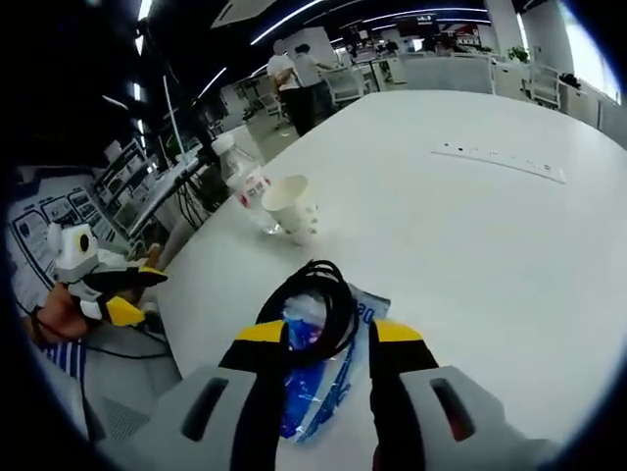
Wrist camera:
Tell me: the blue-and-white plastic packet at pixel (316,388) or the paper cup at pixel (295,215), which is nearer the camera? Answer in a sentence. The nearer one is the blue-and-white plastic packet.
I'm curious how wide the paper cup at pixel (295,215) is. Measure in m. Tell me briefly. Around 0.053 meters across.
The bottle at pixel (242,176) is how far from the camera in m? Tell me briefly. Around 0.262 meters.
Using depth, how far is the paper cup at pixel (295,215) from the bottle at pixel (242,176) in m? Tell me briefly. Looks like 0.097 meters.
